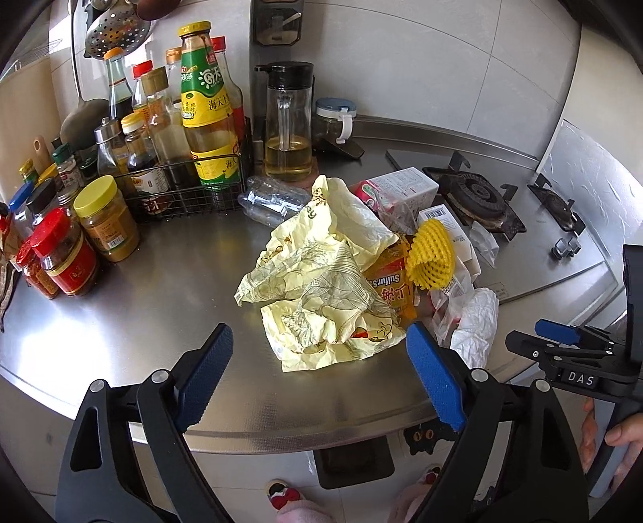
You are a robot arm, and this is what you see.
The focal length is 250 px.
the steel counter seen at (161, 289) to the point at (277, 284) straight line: 154 mm
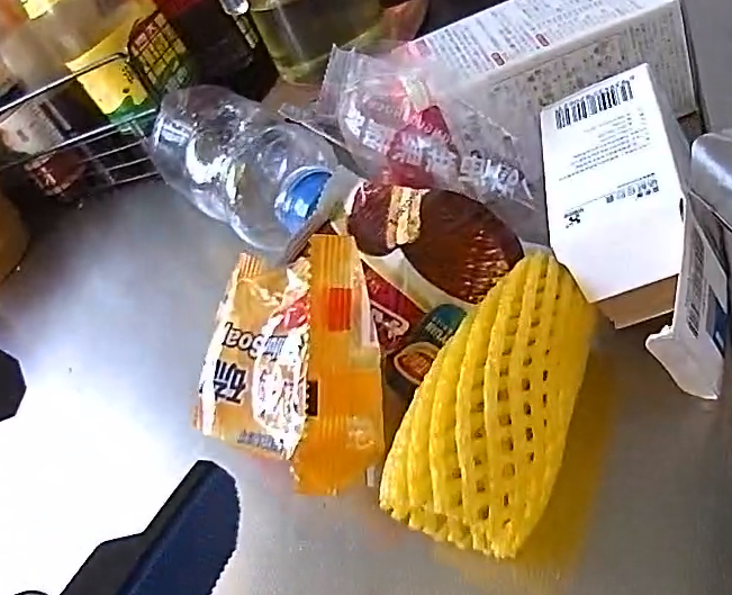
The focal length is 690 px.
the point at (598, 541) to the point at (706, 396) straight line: 55 mm
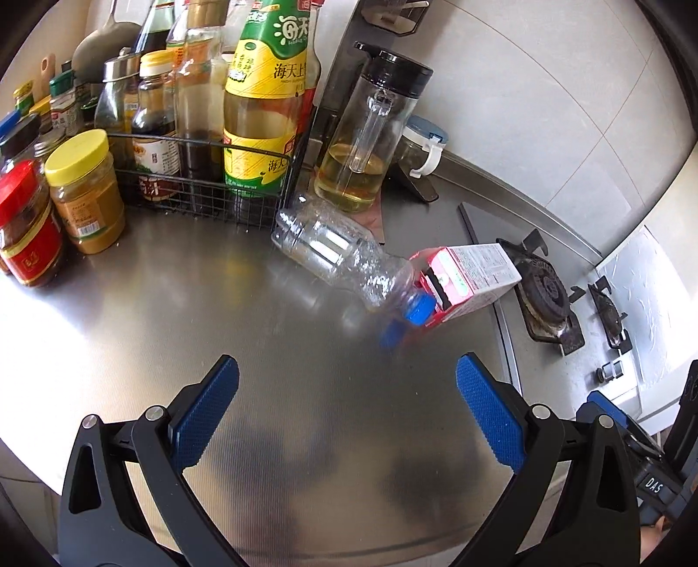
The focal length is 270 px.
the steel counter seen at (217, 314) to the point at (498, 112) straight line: 559 mm
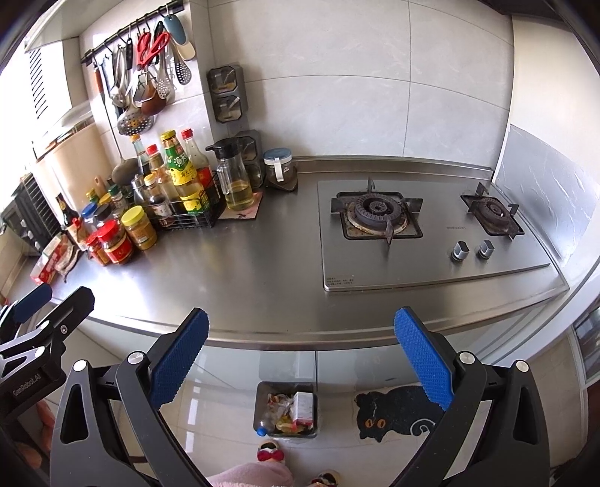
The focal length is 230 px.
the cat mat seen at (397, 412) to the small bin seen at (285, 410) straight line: 569 mm
